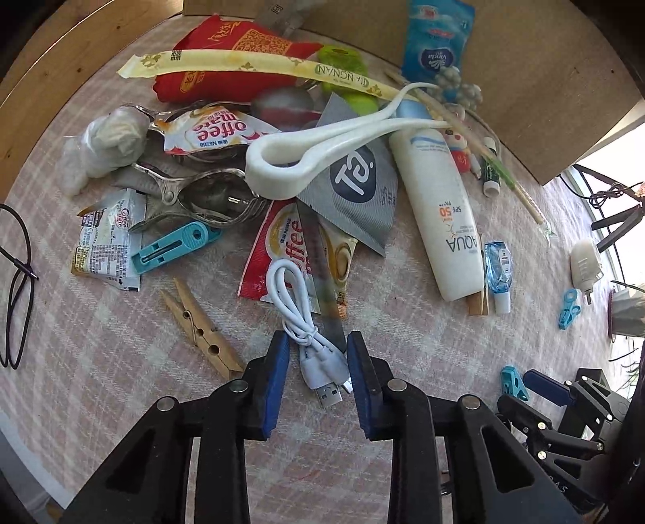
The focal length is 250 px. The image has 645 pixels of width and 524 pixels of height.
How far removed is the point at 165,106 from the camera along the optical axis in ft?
0.42

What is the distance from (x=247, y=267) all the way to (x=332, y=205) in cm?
5.0

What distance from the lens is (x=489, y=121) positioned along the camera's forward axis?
0.18 meters

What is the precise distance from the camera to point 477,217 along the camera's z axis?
159mm

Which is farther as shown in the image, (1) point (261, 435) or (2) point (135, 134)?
(2) point (135, 134)

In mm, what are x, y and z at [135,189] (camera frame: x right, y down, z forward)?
(-110, -50, 112)

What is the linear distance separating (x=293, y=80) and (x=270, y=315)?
0.14 metres

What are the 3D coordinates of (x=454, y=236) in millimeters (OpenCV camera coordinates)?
(77, -20, 124)

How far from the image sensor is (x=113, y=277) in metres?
0.10

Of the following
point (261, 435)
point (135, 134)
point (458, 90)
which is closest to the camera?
point (261, 435)

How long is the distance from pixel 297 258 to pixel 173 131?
0.09 meters

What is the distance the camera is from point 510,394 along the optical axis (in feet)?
0.43

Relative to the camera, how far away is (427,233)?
0.428ft

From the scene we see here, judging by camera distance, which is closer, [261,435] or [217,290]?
[261,435]

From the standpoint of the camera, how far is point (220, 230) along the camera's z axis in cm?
12.0

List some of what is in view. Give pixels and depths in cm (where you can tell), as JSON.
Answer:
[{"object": "white sunscreen tube", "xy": [440, 214], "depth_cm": 12.5}, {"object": "wooden clothespin", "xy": [202, 327], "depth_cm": 10.5}, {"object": "coiled white USB cable", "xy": [296, 319]}]

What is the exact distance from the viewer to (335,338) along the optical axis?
122 mm

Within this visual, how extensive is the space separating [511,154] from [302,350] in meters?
0.29
